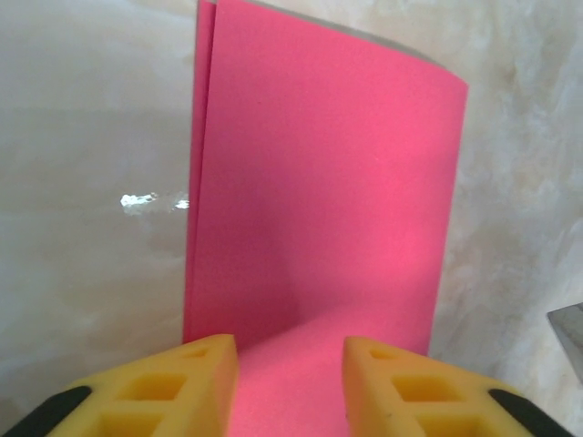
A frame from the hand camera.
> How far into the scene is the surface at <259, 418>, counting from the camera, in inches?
4.0 inches.
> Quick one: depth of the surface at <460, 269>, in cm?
15.0 centimeters.
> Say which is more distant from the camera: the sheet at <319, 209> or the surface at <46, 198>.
The sheet at <319, 209>.
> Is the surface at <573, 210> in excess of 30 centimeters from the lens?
No.
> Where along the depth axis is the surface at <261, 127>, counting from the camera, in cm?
8.9 centimeters.
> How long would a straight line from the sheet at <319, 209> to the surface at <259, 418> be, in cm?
6.2 centimeters.
